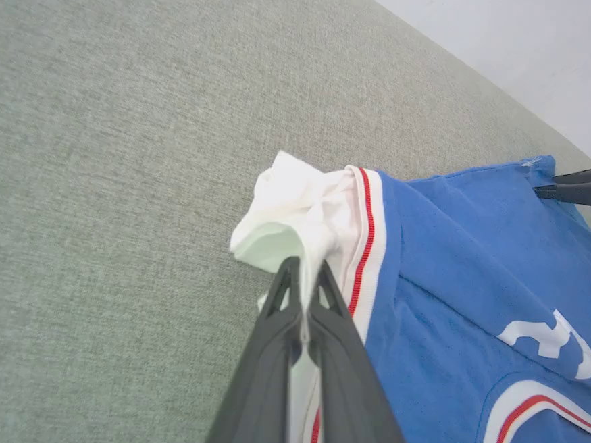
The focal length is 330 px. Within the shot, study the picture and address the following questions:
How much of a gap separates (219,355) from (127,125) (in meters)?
0.11

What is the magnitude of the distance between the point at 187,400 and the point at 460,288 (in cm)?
15.0

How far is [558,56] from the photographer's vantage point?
21.39 inches

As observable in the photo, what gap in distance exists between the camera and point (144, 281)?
0.455 ft

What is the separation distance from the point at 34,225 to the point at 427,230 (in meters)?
0.18

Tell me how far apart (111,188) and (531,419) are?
26.0 centimetres

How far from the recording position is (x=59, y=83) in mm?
147

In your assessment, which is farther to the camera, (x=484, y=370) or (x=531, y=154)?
(x=531, y=154)

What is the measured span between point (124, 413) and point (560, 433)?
0.800ft

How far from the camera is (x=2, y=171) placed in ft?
0.42

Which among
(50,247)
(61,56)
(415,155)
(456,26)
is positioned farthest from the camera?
(456,26)

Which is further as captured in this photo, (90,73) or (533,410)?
(533,410)

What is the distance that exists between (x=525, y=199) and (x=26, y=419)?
34.3cm

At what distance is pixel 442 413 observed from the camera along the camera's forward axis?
16.4 cm

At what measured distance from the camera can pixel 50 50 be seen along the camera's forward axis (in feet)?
0.49

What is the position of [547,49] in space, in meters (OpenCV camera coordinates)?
(0.436, -0.299, 0.536)

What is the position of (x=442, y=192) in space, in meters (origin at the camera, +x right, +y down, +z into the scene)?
(0.099, -0.019, 0.220)

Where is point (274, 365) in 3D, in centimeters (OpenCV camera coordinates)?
(-0.4, 2.9, 6.8)

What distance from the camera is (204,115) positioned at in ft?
0.56

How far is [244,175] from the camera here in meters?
0.17

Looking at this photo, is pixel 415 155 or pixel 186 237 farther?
pixel 415 155

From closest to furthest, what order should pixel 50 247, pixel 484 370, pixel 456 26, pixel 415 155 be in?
pixel 50 247 < pixel 484 370 < pixel 415 155 < pixel 456 26

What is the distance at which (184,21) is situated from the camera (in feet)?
0.63
